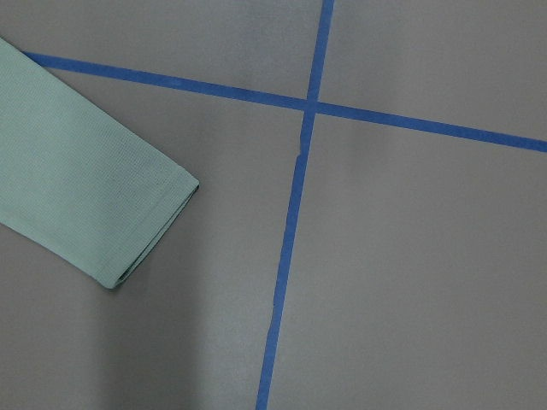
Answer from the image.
A string stretched from the point at (240, 120) to the sleeve cuff at (149, 229) would measure 13 cm.
In this image, the depth of the point at (2, 299) is roughly 35 cm.
A straight line from the point at (503, 102) to the point at (160, 149) would be 31 cm long.
